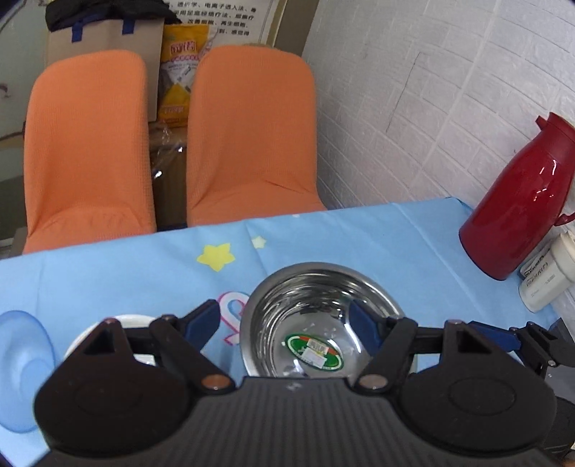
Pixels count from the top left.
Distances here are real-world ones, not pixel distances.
Question: How far off is the spot at (303, 353) from the spot at (314, 313)? Tell me briefly.
Answer: 0.037 m or so.

Question: How far from the camera would you say the spot at (456, 79) is? Answer in a sentence.
Answer: It's 0.449 m away.

Question: camera-to-spot at (432, 65) minus camera-to-spot at (370, 371)? Tell me briefly.
Answer: Looks like 0.425 m.

Question: Which lies at a shorter distance from the camera: the spot at (314, 313) or the spot at (89, 192)? Answer in a sentence.
Answer: The spot at (314, 313) sits closer.

Question: For this image, determine the depth of the spot at (105, 292). Tell me briefly.
Answer: 0.200 m or so.

Question: Can you estimate how far the spot at (370, 371) is from the spot at (105, 292)? Answer in a sentence.
Answer: It's about 0.241 m.

Question: What's the distance from my viewpoint to the spot at (303, 353)? Tell me briefly.
Answer: Looks like 0.217 m.

